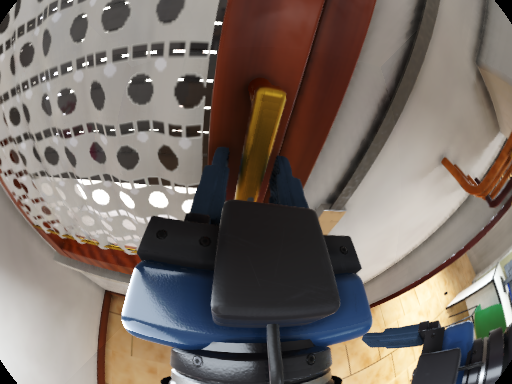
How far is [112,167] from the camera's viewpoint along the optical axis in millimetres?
150

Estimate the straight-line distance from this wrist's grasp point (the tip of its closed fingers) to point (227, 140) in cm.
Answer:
3.1

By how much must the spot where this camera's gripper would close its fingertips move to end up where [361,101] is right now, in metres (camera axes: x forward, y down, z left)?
(0.012, -0.080, -0.125)

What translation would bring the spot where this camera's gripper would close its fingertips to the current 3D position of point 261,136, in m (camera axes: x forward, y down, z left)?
(-0.053, -0.009, -0.008)

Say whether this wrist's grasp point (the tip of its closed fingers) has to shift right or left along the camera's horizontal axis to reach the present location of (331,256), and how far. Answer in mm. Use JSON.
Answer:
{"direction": "right", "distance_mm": 37}

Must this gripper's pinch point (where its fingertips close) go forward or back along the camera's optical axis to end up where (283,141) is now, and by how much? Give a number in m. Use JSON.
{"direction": "forward", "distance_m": 0.025}

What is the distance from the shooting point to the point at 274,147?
0.551ft

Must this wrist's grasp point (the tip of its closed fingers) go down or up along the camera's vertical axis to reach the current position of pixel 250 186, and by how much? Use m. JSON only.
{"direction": "down", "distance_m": 0.019}

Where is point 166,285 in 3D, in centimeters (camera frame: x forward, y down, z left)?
(5.0, 3.0, 2.9)

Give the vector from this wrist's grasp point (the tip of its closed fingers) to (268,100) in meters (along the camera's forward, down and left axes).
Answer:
(-0.068, -0.025, -0.011)

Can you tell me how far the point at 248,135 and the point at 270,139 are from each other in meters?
0.013

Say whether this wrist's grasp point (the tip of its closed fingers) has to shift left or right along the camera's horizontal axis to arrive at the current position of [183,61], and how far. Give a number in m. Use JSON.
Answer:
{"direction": "left", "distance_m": 0.044}

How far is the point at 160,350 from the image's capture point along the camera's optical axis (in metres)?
0.662

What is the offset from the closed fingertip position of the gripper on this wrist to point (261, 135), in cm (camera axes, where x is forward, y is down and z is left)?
(-5.3, -1.0, -0.8)

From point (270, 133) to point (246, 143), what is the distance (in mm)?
16

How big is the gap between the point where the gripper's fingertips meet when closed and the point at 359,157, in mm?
167

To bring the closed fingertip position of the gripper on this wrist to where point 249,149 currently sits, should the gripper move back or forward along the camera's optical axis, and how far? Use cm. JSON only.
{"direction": "back", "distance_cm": 4.6}

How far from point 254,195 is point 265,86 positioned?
0.079 metres

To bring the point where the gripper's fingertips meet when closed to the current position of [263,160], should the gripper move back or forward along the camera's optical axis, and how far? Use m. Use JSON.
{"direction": "back", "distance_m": 0.040}

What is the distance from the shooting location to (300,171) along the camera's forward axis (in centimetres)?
21.1
